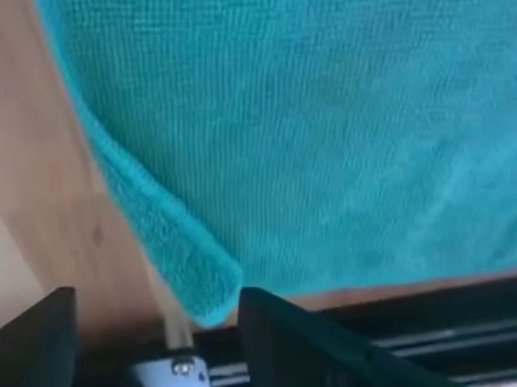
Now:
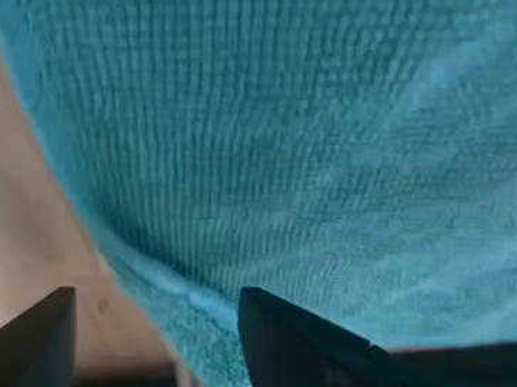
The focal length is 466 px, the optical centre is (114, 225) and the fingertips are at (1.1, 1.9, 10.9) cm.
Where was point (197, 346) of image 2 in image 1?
[173, 261]
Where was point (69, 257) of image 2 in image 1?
[70, 175]
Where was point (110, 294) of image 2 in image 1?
[104, 220]
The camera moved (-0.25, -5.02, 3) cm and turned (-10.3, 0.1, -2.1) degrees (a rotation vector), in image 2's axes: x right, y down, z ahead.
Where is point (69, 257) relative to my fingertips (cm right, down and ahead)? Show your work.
In image 1: (70, 175)
Lens distortion: small
Corrected for the turn = (70, 175) rotated by (10.3, -0.1, 2.1) degrees = (71, 86)
Shift in y = 86 - 257 = -171 px
Pixels from centre = 86 - 225 = -139 px
Depth = (focal length * move down - pixels from centre * move ahead) / shift = (466 * (-5.02) - (-139) * 3) / (-171) = (-2339.32 - (-417)) / (-171) = -1922.32 / (-171) = 11.2 cm
Right of the camera = (x - centre x) * depth / focal length = (69 - 114) * 11.2 / 466 = -1.1 cm
Down from the camera = (y - centre y) * depth / focal length = (257 - 225) * 11.2 / 466 = 0.8 cm
From the fingertips = (right, down, depth) - fingertips = (-1.1, 0.8, 11.2) - (1.1, 1.9, 10.9) = (-2.2, -1.1, 0.3) cm
Between the fingers? maybe
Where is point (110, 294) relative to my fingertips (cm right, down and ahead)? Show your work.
In image 1: (104, 220)
Lens distortion: small
Corrected for the turn = (104, 220) rotated by (10.3, -0.1, 2.1) degrees = (105, 135)
Shift in y = 135 - 294 = -159 px
Pixels from centre = 135 - 225 = -90 px
Depth = (focal length * move down - pixels from centre * move ahead) / shift = (466 * (-5.02) - (-90) * 3) / (-159) = (-2339.32 - (-270)) / (-159) = -2069.32 / (-159) = 13.0 cm
Right of the camera = (x - centre x) * depth / focal length = (110 - 114) * 13.0 / 466 = -0.1 cm
Down from the camera = (y - centre y) * depth / focal length = (294 - 225) * 13.0 / 466 = 1.9 cm
From the fingertips = (right, down, depth) - fingertips = (-0.1, 1.9, 13.0) - (1.1, 1.9, 10.9) = (-1.2, 0.0, 2.1) cm
Between the fingers? no
